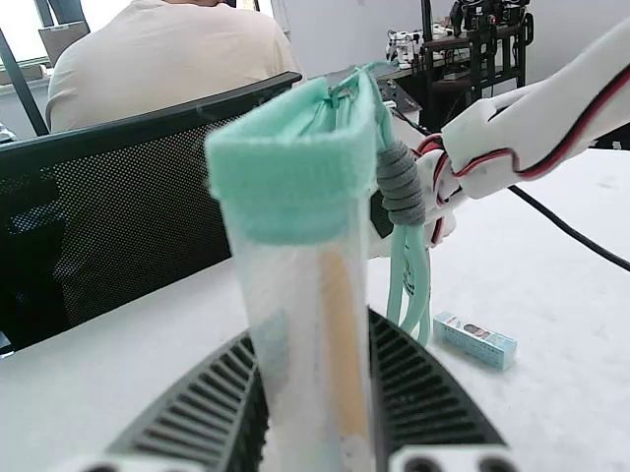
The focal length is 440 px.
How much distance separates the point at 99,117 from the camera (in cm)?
72.5

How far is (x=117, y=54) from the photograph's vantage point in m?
0.728

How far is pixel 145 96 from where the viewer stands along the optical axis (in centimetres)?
72.0
